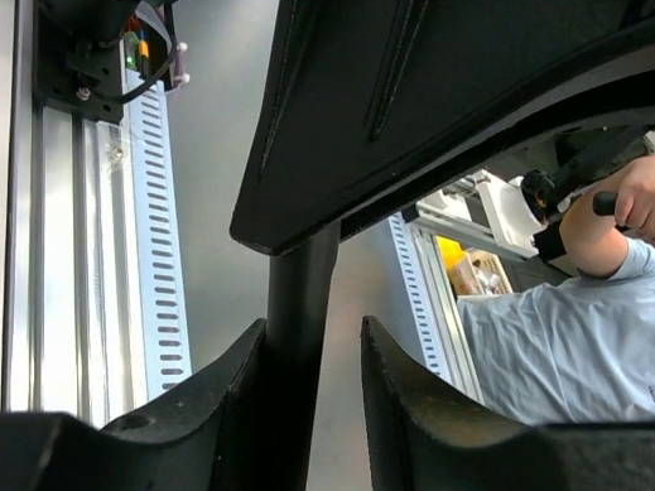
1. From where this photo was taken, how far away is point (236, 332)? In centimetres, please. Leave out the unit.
43.4
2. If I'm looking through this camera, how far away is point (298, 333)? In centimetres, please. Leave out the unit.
11.3
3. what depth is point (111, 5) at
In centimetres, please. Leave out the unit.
39.9
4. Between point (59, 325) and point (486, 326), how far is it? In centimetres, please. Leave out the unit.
100.1
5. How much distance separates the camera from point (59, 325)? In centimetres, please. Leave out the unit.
32.7
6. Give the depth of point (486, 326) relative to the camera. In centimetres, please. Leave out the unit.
115.1
